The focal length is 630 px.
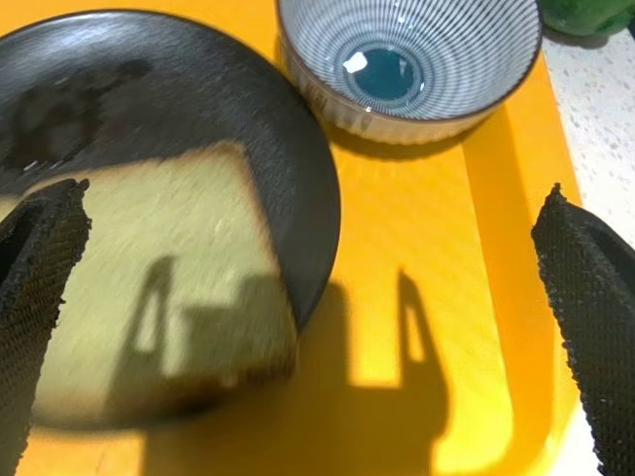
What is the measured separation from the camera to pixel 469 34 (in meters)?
0.30

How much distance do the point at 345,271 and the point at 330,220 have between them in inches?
1.08

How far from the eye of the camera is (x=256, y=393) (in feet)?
0.87

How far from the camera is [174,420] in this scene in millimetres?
255

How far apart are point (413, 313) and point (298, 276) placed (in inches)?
2.27

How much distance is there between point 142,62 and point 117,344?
5.46 inches

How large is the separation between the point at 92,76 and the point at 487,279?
20.8 cm

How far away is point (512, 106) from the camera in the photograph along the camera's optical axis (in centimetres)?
29.7

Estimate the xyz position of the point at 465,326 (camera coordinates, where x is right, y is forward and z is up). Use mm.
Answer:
(65, 290, -40)

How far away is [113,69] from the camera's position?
29.0 centimetres

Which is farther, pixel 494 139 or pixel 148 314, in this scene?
pixel 494 139

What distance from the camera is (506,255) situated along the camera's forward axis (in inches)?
11.46

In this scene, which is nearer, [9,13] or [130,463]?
[130,463]

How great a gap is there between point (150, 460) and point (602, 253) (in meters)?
0.20

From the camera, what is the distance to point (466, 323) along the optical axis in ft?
0.95

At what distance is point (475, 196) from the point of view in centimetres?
31.0

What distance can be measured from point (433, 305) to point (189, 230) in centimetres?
11.6

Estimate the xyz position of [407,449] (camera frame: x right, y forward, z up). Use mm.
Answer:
(37, 267, -88)

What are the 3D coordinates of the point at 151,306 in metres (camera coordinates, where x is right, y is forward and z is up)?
(-0.064, 0.237, -0.026)

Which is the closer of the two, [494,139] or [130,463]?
[130,463]

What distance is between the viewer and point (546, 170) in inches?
11.31
